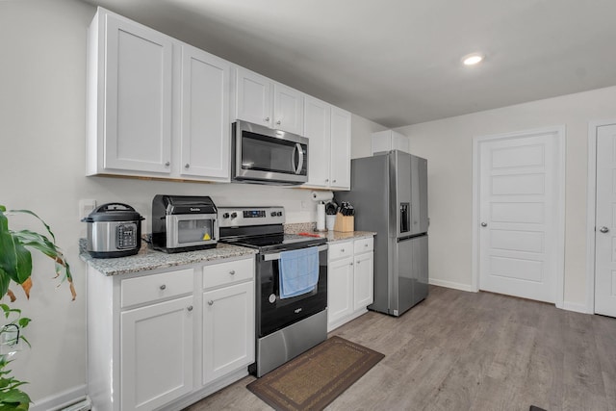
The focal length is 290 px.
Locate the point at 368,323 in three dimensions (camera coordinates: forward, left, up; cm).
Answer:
(300, -62, -122)

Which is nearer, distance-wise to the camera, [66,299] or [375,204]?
[66,299]

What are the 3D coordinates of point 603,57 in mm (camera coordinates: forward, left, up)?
(2520, -2559, 1282)

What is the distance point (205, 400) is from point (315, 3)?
2.62m

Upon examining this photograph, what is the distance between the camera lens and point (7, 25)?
1.64m

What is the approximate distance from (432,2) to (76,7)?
225cm

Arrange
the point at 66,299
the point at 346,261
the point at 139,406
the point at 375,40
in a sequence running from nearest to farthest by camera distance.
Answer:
the point at 139,406 → the point at 66,299 → the point at 375,40 → the point at 346,261

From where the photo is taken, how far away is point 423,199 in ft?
12.1

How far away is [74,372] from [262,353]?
117 cm

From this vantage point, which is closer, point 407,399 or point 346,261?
point 407,399

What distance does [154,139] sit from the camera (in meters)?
1.85

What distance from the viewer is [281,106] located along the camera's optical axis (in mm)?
2615

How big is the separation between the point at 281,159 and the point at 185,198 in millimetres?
912

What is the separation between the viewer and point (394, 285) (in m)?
3.19

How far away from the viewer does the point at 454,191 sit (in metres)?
4.16

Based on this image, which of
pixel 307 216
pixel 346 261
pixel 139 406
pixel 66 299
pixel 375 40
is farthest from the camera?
pixel 307 216

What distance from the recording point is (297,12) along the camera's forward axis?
1937 millimetres

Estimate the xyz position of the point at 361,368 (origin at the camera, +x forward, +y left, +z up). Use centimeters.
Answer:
(219, -40, -122)

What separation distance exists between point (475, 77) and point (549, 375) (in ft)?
8.67

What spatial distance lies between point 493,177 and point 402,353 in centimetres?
278

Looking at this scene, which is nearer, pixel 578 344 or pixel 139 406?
pixel 139 406

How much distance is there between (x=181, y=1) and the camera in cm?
182

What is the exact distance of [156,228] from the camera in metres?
1.92
